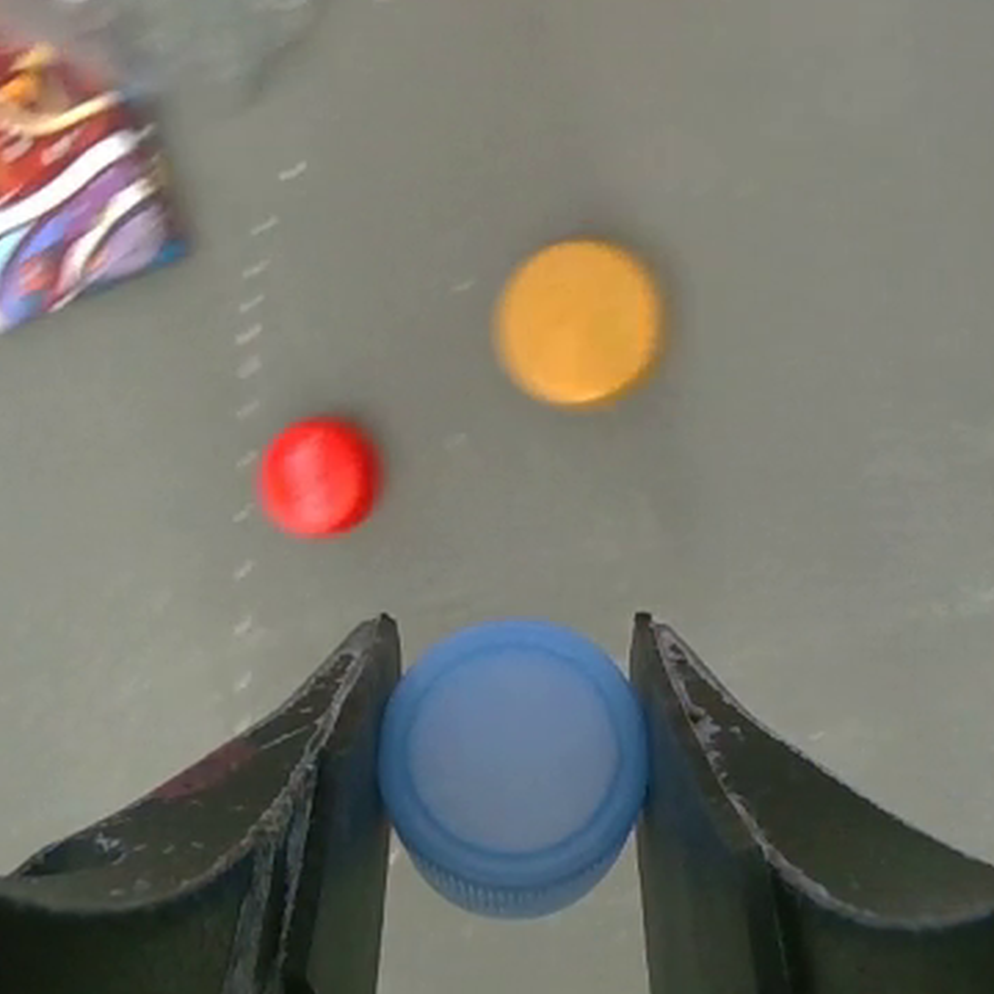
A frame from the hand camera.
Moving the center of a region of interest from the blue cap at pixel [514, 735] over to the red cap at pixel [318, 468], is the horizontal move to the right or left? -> Left
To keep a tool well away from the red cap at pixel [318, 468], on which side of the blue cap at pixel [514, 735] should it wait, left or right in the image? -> Right
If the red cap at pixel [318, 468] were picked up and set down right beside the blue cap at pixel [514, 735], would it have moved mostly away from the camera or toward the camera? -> Toward the camera
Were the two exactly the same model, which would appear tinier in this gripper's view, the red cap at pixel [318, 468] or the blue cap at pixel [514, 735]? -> The red cap
